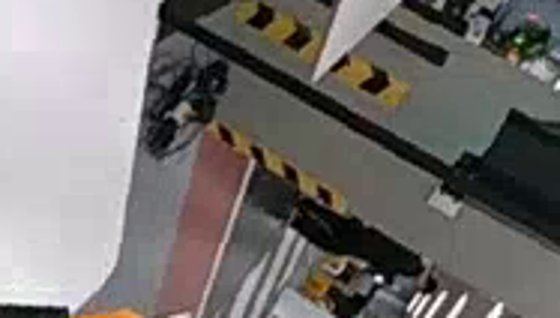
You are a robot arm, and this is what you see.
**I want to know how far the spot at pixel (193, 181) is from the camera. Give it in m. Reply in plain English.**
I'd estimate 3.67 m.

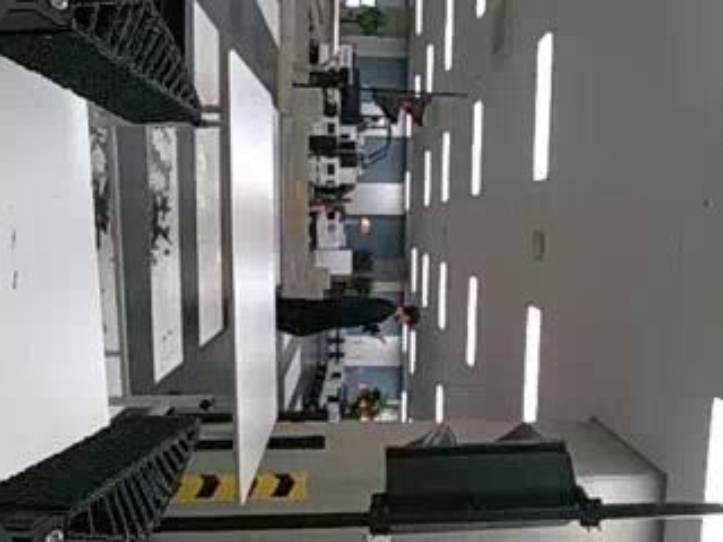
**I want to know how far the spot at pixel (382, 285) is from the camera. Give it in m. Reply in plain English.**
I'd estimate 12.66 m.

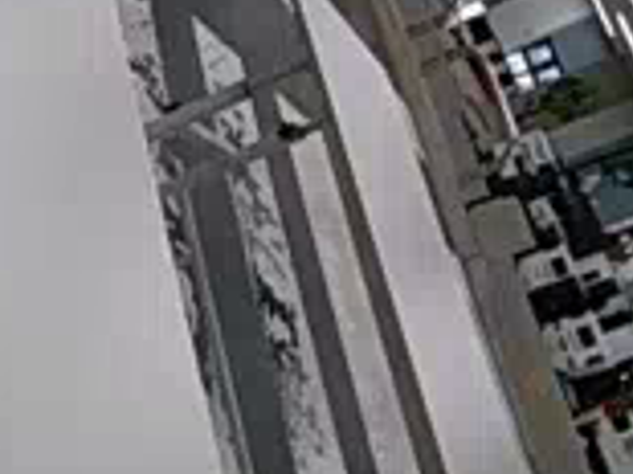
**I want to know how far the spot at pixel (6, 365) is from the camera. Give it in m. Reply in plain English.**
I'd estimate 0.46 m.

